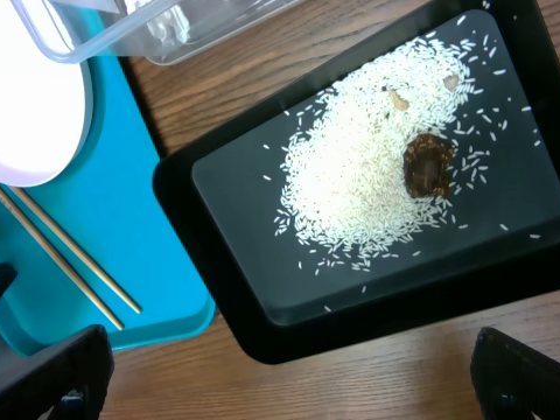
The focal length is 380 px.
Could you work out the distance between the rice near (x=363, y=188) and point (x=210, y=165) (millimetres)? Leave out the unit.
125
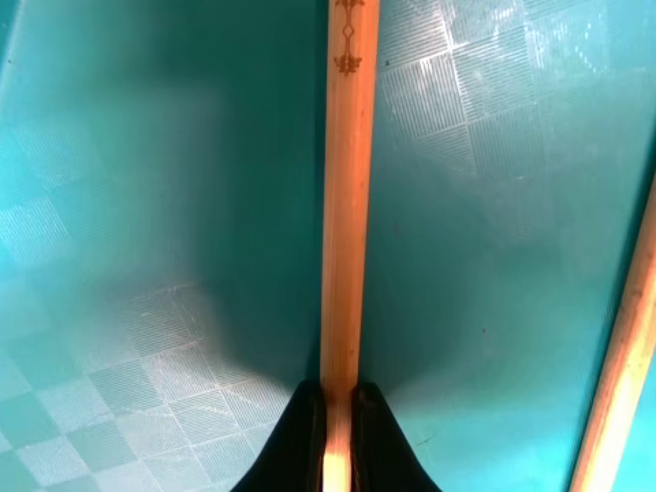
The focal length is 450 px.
Could you work out the distance between point (x=120, y=287) and the teal tray near (x=104, y=205) (millimetres)? Leave out the unit.
16
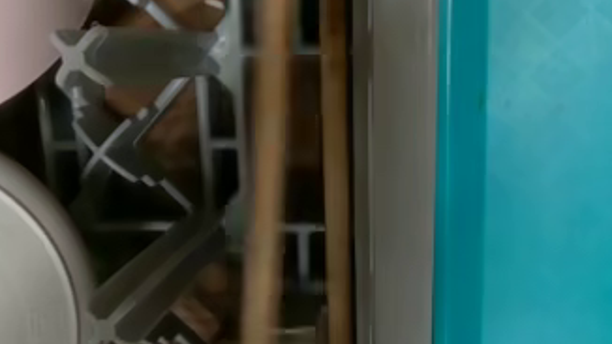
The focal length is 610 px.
Could you work out the distance between point (x=573, y=57) and point (x=134, y=100) (millimetres)? Leave out the unit.
132
